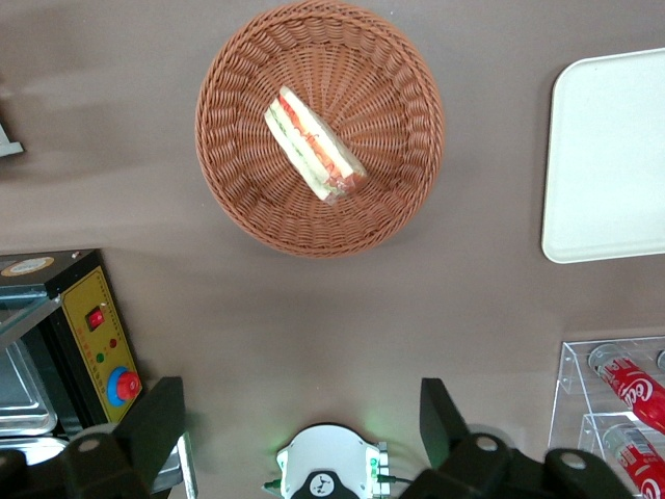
1. Ignoring left-right and up-down, how far ahead of the fingers along the tool axis is the sandwich (centimetres)? Digits only.
29.7
2. I want to know how far the round reddish-brown basket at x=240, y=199 is from the camera. [centimetres] Digits only.
52.4
3. In this picture, the round reddish-brown basket is left of the gripper or right?
left
